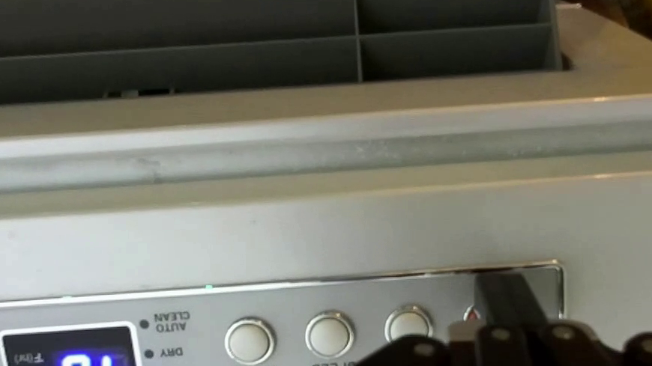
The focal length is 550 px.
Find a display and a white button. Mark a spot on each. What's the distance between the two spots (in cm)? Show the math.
Display: pixel (73, 365), depth ≈ 17.8 cm
White button: pixel (249, 343), depth ≈ 17.8 cm
Difference across the image ≈ 5.7 cm
Depth difference = 17.8 − 17.8 = 0.0 cm
Total distance = √(difference across the image² + depth difference²) = √(5.7² + 0.0²) = 5.7 cm
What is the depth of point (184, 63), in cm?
22.4
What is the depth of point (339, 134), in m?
0.176
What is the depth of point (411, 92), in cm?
19.0
